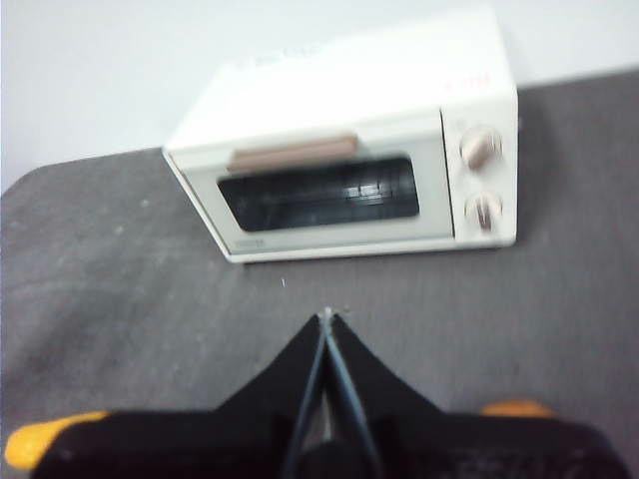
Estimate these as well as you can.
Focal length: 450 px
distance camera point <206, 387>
The camera is separated from point <206, 387> by 0.479 metres.
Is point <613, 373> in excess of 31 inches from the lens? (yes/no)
No.
